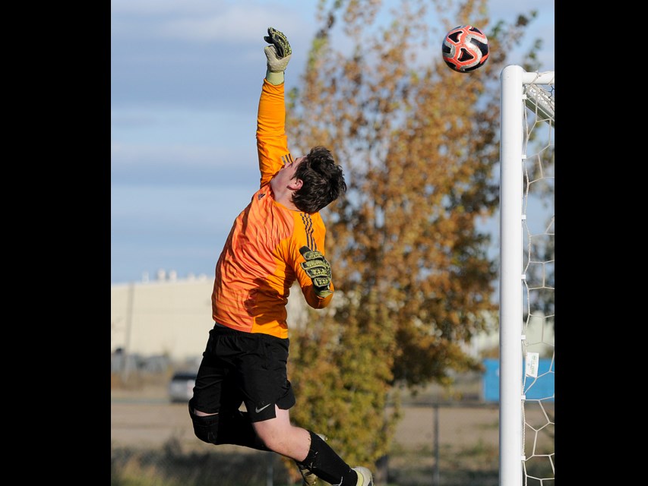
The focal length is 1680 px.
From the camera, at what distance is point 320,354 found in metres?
21.9

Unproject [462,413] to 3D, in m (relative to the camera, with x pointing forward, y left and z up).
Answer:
(40.14, -3.31, -4.08)

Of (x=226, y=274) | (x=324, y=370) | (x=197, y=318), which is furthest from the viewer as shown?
(x=197, y=318)

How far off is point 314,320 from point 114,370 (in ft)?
71.1

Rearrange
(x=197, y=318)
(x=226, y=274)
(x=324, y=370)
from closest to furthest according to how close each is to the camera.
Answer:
(x=226, y=274), (x=324, y=370), (x=197, y=318)

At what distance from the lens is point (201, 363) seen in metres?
9.43

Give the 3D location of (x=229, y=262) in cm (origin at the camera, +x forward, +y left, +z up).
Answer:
(925, 52, -11)

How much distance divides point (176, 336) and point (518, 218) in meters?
46.5

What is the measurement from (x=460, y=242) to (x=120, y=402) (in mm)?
11435

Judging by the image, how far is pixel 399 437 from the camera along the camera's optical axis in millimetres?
28619

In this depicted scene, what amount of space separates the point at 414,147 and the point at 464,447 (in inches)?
352

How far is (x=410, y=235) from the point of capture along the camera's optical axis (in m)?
21.9

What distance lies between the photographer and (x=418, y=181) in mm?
22244

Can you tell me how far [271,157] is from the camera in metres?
9.70

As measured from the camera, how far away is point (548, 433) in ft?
92.1

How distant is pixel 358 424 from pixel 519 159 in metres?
12.2

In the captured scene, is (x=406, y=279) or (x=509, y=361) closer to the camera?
(x=509, y=361)

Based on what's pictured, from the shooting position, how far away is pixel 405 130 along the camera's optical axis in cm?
2245

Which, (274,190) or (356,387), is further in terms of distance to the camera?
(356,387)

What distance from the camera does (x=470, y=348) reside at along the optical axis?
25192 mm

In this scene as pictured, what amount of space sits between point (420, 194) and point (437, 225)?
0.51 meters

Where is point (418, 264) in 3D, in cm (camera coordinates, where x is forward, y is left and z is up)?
(2263, -127, -29)

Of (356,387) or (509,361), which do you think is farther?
(356,387)
